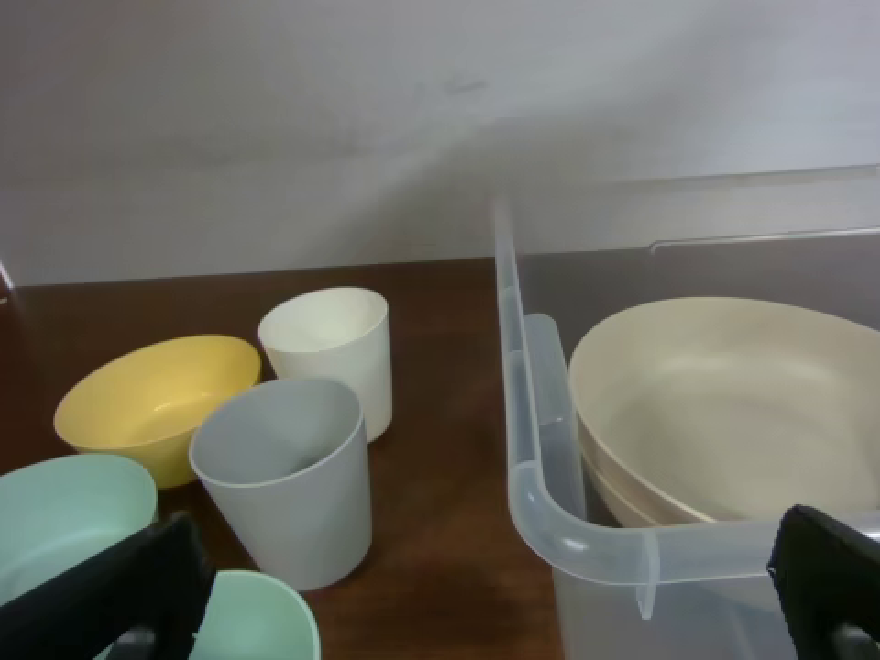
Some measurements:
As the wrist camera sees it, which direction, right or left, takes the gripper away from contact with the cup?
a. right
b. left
a
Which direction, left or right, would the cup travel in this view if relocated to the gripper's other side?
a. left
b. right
b
